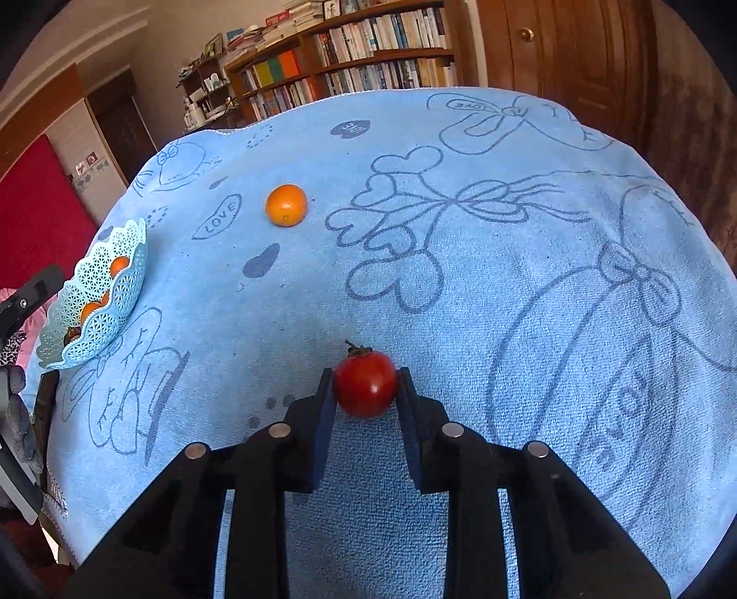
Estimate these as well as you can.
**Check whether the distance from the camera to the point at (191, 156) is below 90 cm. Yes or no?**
Yes

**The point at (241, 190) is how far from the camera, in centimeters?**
About 31.3 cm

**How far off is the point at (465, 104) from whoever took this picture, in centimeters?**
About 36.1 cm

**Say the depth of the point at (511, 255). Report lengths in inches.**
About 6.4 in

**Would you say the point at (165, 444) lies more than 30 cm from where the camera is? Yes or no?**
No

